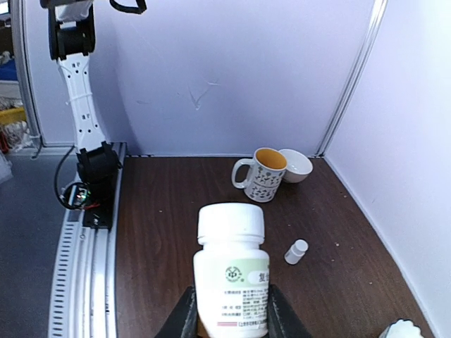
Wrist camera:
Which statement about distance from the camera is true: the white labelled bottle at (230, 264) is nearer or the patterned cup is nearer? the white labelled bottle is nearer
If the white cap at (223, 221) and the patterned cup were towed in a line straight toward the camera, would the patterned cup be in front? no
